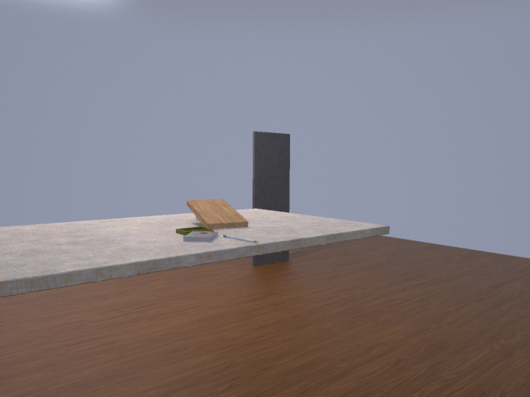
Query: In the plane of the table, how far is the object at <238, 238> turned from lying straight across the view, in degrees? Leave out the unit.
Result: 44
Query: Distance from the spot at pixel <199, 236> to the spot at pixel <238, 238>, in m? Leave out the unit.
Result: 0.109
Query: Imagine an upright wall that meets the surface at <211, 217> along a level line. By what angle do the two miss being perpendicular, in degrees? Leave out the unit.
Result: 14
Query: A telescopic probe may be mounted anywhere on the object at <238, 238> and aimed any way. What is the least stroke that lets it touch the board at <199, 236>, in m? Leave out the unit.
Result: 0.020
